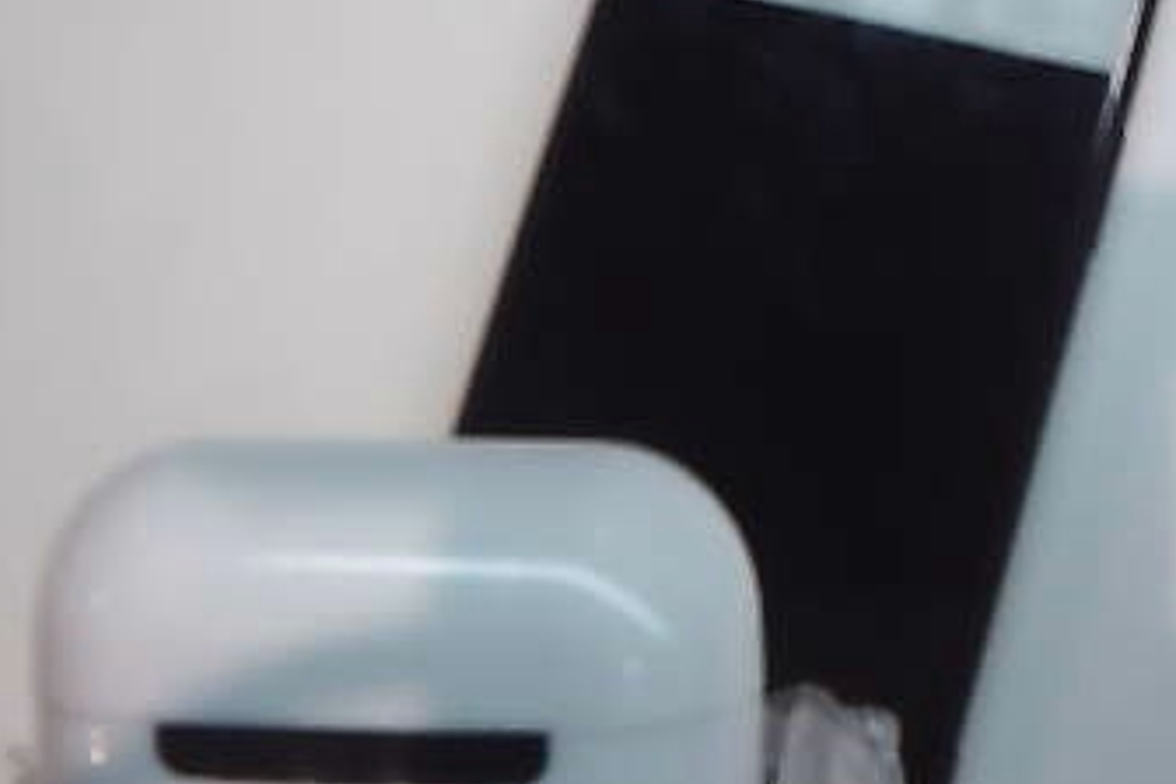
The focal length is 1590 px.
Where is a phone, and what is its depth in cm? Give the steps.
Location: (799, 257)
Edge pixels: (534, 192), (1065, 333)
Span in pixels = √((1065 - 534)² + (333 - 192)²) = 549 px
Physical span ≈ 8.0 cm
Distance = focal length · physical span / span in pixels = 1590 · 8.0 / 549 = 23.2 cm
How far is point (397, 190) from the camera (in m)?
0.261
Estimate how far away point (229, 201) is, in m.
0.269
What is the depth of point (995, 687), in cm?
21.8
